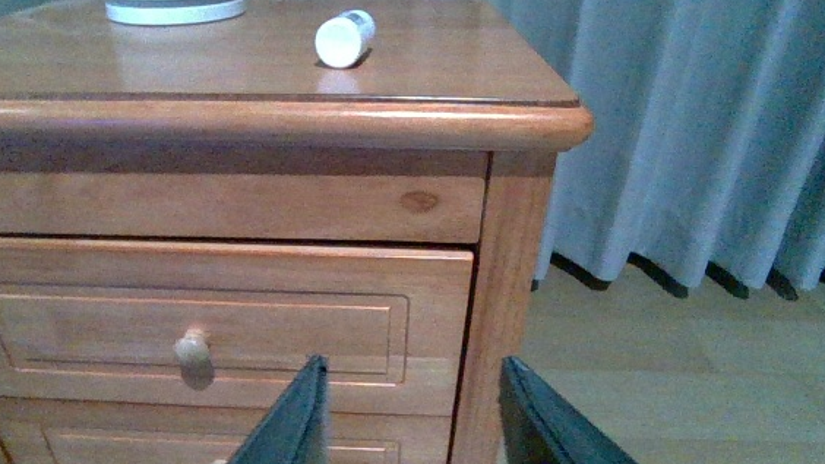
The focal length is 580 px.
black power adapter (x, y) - Can't see any black power adapter
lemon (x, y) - Lemon not found
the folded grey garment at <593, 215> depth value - Not in this picture
nightstand pixel - <524, 270>
the drawer at <70, 328> distance to camera - 413 mm
